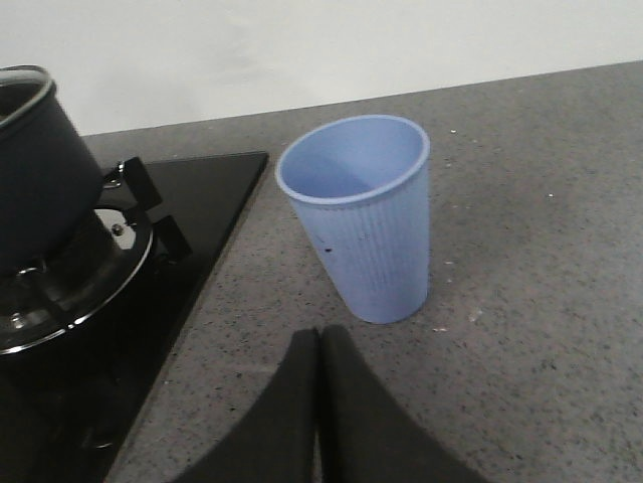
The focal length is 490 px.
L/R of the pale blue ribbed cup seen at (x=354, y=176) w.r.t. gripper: Right.
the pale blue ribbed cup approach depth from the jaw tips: 0.20 m.
